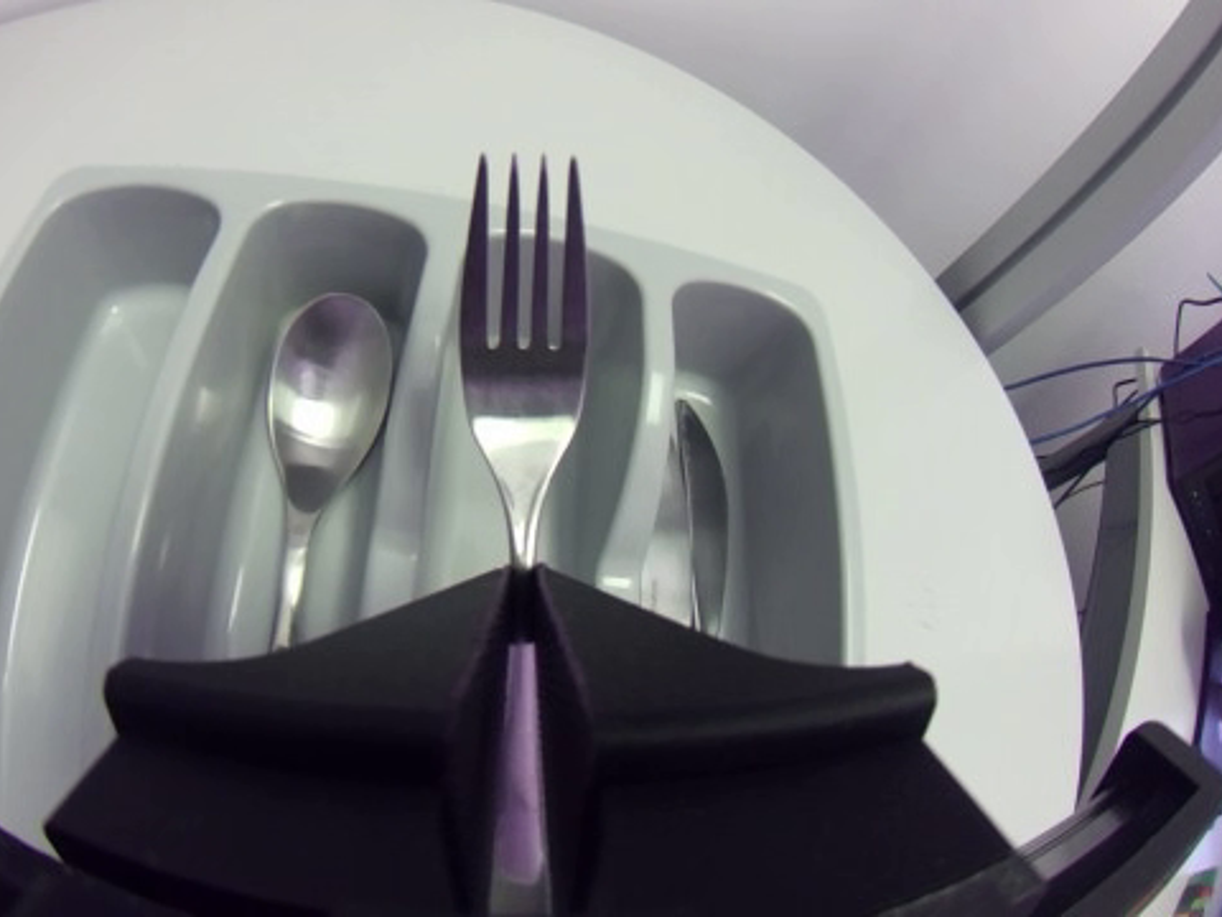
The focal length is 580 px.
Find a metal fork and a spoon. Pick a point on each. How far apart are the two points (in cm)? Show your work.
Metal fork: pixel (520, 368), depth ≈ 10.7 cm
Spoon: pixel (334, 352), depth ≈ 17.6 cm
Difference across the image ≈ 6.2 cm
Depth difference = 17.6 - 10.7 = 6.9 cm
Straight-line distance = sqrt(difference across the image^2 + depth difference^2) = sqrt(6.2^2 + 6.9^2) = 9.3 cm
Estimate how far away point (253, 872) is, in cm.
3.0
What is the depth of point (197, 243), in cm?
16.1
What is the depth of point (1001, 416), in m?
0.28
